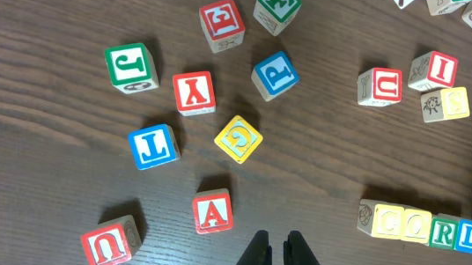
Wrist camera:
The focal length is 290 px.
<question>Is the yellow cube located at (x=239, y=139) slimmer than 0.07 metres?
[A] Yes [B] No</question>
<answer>A</answer>
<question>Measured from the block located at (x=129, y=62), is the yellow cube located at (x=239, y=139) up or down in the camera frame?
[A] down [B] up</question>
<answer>A</answer>
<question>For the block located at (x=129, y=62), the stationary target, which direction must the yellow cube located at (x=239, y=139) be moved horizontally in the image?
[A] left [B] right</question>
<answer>A</answer>
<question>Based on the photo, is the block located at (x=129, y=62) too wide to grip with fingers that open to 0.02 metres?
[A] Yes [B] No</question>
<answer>A</answer>
